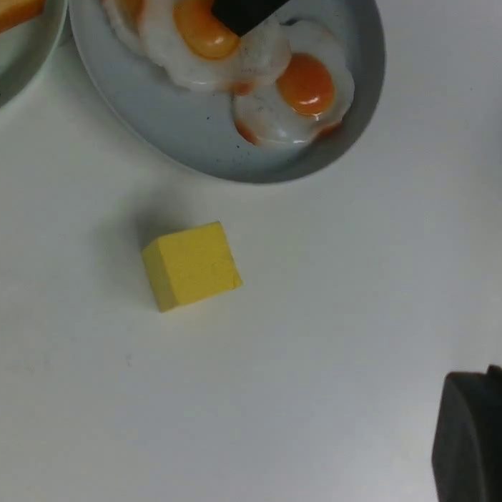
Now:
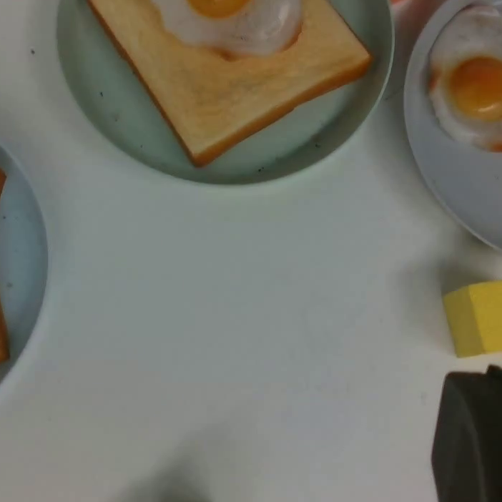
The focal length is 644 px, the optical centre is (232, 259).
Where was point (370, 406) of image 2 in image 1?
[70, 375]
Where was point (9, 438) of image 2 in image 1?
out of view
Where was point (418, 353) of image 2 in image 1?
[117, 312]
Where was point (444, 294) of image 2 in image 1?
[142, 248]
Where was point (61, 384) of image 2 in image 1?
out of view
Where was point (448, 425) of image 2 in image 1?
on the gripper
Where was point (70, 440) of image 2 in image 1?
out of view
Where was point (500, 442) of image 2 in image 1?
on the gripper
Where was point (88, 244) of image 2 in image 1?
out of view
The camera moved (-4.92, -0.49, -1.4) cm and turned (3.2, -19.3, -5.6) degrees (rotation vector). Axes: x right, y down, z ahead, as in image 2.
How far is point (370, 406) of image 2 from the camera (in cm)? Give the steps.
In image 1: (70, 375)
Lens distortion: small
With the camera's turn undone = (70, 375) rotated by (-3.2, 19.3, 5.6) degrees = (277, 403)
Disparity in x = 277 - 370 = -93 px
Pixels from centre = 277 - 232 = 45 px
Depth = (focal length * move right - pixels from centre * move ahead) / disparity = (644 * (-4.92) - 45 * (-1.4)) / (-93) = (-3168.48 - (-63)) / (-93) = -3105.48 / (-93) = 33.4 cm
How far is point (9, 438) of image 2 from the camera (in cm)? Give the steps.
In image 1: out of view, so can't triangulate
Depth ~ 32.9 cm
